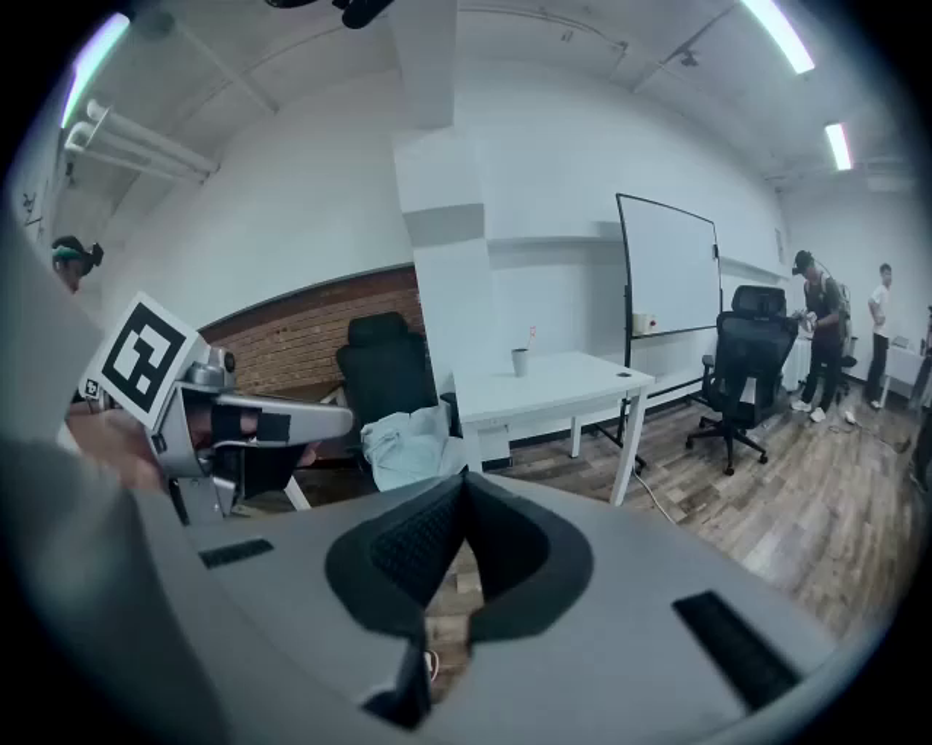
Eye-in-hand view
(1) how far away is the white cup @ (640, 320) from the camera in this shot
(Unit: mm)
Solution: About 1075 mm
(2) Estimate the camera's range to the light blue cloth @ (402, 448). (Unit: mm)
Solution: About 980 mm
